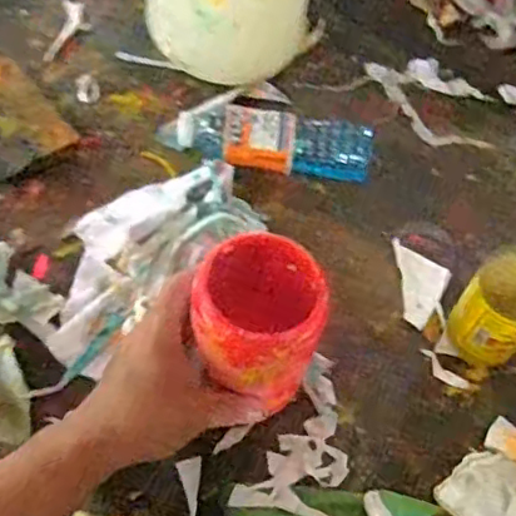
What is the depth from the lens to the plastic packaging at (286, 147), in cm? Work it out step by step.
Edges: (175, 123), (373, 156)
Real size parallel to the image plane ≈ 19.3 cm
Size in the image = sqrt((373 - 175)^2 + (156 - 123)^2) = 201 px
Focal length ≈ 710 px
Distance = focal length * real size / size in the image = 710 * 19.3 / 201 = 68.2 cm
